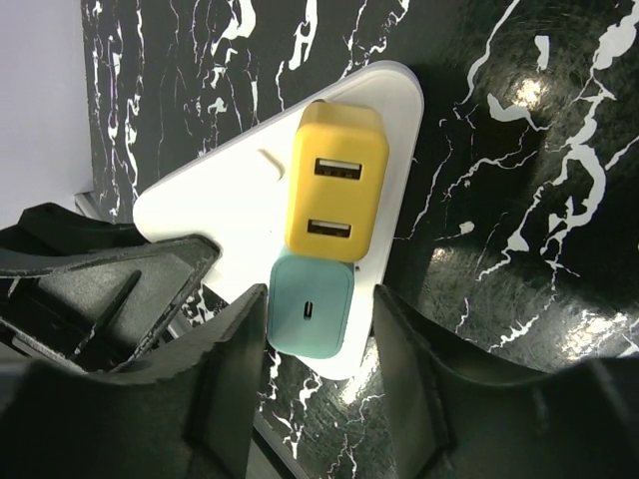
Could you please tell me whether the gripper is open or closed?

It is open.

Say whether the teal plug located at (311, 311) is located less than 70 mm from the camera that shot this. Answer yes or no.

no

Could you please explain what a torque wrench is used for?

It is used to tighten a bolt or nut to a specific torque.

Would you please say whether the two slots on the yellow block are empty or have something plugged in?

Both are empty.

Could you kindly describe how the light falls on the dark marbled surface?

Light reflects off the glossy surface in a few bright spots.

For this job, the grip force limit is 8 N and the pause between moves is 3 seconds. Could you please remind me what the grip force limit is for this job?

8 N

